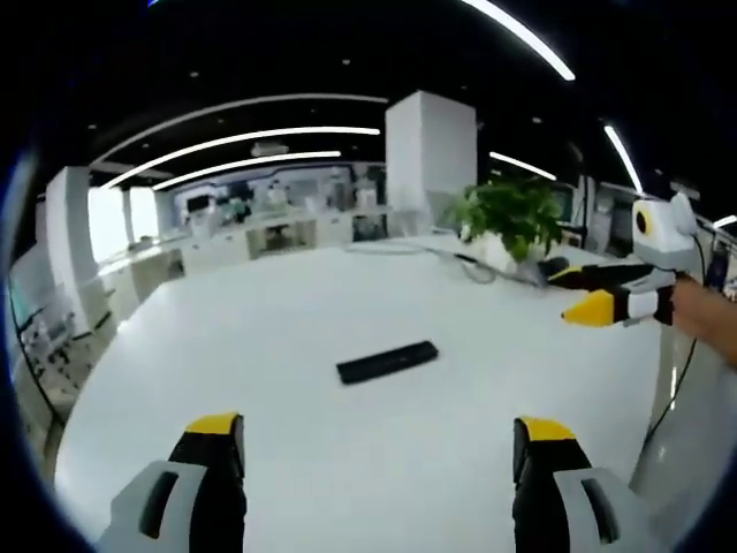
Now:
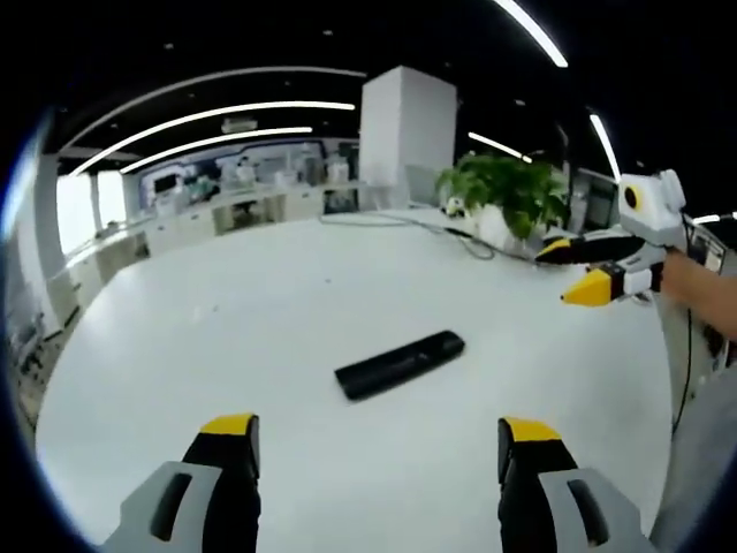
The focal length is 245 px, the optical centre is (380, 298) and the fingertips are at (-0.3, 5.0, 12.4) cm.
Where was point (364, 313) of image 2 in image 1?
[366, 326]
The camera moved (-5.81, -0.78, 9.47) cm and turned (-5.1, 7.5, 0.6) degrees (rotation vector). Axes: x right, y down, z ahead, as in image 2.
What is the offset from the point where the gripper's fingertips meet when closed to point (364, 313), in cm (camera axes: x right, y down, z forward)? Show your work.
Match in image 1: (366, 326)
Lens distortion: small
Without the rotation = (366, 326) rotated by (5.1, -7.5, -0.6) degrees = (334, 305)
Disparity in x = 334 - 364 = -30 px
Pixels from centre = 334 - 380 = -46 px
Depth = (focal length · move right - pixels from centre · move ahead) / disparity = (245 · (-5.81) - (-46) · 9.47) / (-30) = (-1423.45 - (-435.62)) / (-30) = -987.83 / (-30) = 32.9 cm
Right of the camera = (x - centre x) · depth / focal length = (364 - 380) · 32.9 / 245 = -2.1 cm
Down from the camera = (y - centre y) · depth / focal length = (313 - 298) · 32.9 / 245 = 2.0 cm
From the fingertips = (right, down, depth) - fingertips = (-2.1, 2.0, 32.9) - (-0.3, 5.0, 12.4) = (-1.8, -3.0, 20.5) cm
Is that point where the fingertips would close? no
